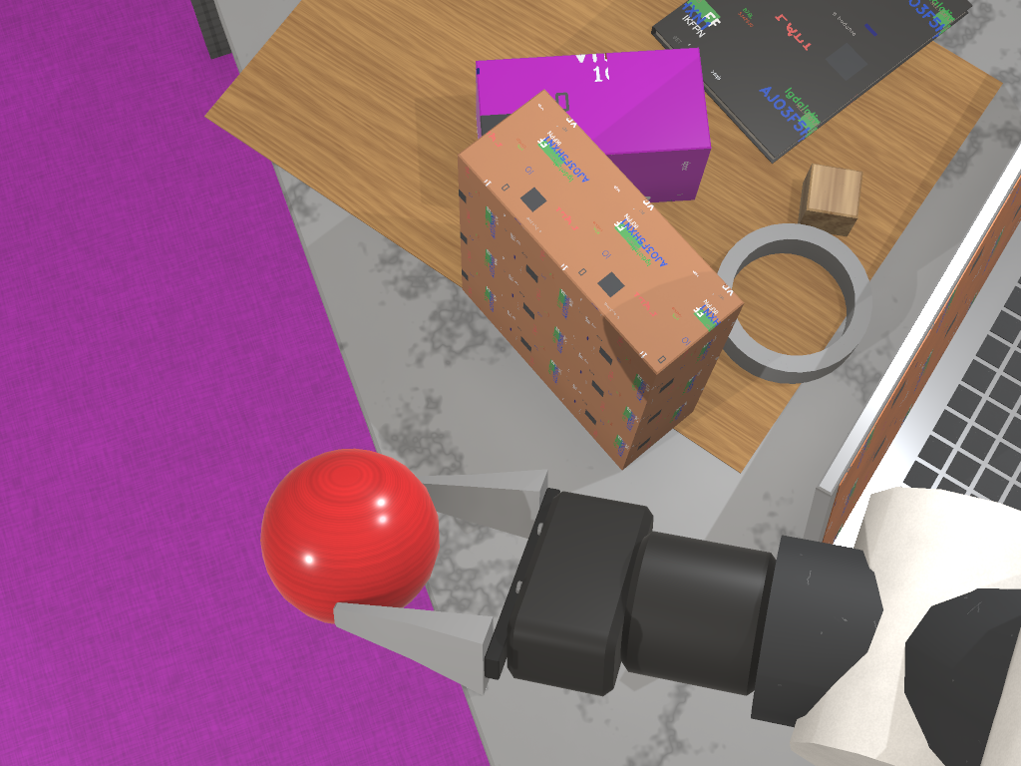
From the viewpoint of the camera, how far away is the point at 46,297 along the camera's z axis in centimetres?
165.4

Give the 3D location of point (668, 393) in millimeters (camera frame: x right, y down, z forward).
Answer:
(84, 6, 834)

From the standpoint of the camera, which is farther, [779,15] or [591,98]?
[779,15]

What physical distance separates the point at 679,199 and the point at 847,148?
11.7 cm

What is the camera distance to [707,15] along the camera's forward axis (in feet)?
3.38

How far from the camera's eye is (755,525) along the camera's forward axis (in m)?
0.94

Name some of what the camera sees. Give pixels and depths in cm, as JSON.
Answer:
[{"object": "block", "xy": [831, 198], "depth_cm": 97.0}]

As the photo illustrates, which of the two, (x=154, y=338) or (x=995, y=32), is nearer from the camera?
(x=995, y=32)

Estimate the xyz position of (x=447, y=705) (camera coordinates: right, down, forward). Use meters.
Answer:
(-0.062, 0.317, 1.539)

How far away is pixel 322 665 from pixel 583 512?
96.0 cm

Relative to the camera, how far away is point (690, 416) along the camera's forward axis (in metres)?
0.96

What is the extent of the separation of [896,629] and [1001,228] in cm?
36.1

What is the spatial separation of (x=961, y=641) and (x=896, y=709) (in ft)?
0.12

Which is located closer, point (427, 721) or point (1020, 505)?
point (1020, 505)

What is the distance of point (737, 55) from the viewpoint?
1022mm

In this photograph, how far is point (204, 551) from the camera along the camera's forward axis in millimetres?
1579

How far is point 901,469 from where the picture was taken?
0.94 metres

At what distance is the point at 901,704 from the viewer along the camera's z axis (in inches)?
21.79
